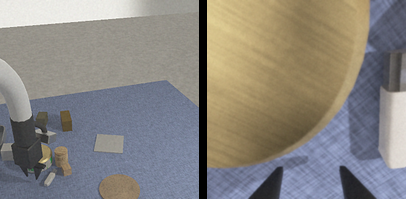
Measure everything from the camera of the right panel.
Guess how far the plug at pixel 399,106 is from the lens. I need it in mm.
Roughly 75 mm.
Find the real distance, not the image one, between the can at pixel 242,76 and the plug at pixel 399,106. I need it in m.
Roughly 0.061 m.
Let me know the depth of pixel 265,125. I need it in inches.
Roughly 2.0 in.
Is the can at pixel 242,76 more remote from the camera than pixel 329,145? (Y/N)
N.
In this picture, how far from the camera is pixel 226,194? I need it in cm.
Roughly 11.0 cm.
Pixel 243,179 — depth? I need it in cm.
Roughly 10.6 cm.
